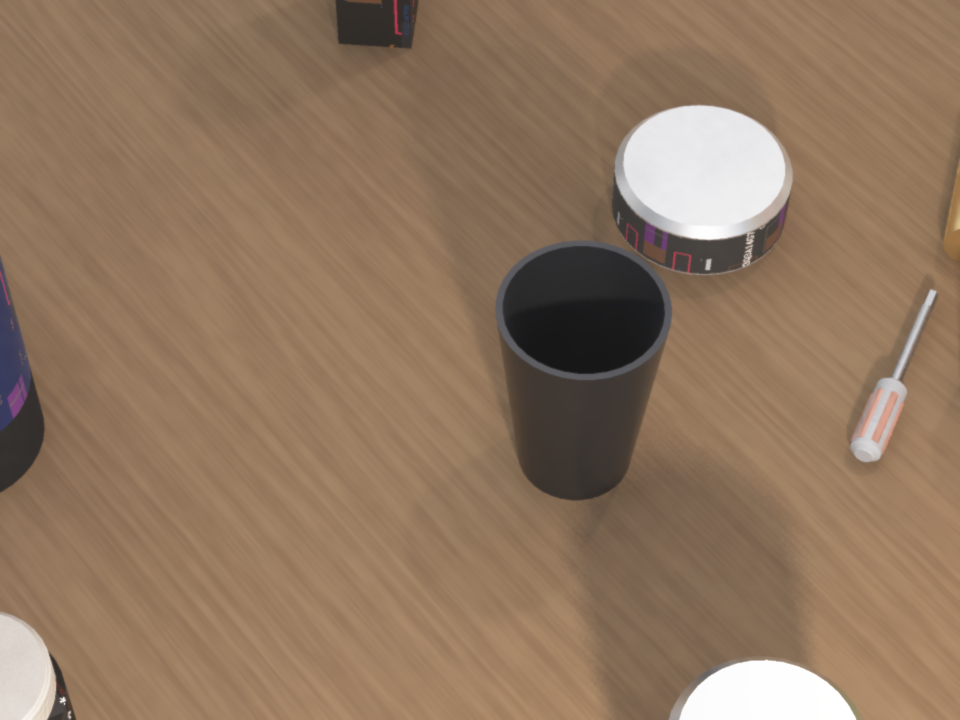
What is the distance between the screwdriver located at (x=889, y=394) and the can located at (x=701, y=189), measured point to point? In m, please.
Roughly 0.133 metres.
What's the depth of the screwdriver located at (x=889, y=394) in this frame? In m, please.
Around 1.002 metres.
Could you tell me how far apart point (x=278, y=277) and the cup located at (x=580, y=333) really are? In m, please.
The distance is about 0.167 metres.
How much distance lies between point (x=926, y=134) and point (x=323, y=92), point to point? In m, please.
Estimated: 0.306 metres.
